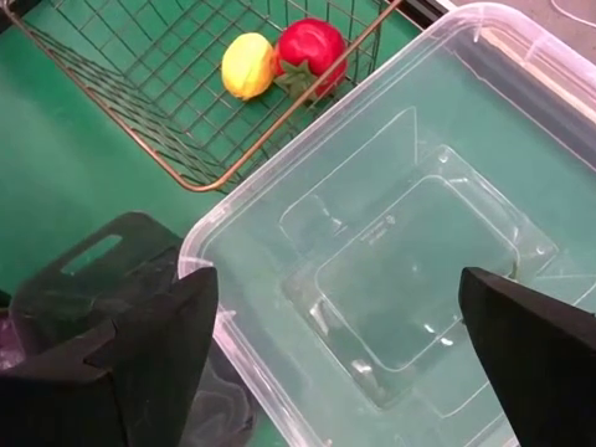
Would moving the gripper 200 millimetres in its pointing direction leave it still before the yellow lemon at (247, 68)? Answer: Yes.
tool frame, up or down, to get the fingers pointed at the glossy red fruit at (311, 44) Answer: Up.
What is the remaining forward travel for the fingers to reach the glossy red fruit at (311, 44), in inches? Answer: 11.4 inches.
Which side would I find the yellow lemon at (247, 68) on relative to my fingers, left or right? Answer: Left.
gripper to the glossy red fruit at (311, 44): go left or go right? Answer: Left.
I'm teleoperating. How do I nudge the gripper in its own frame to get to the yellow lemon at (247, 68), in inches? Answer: Left by 2.8 inches; up by 2.2 inches; forward by 12.4 inches.
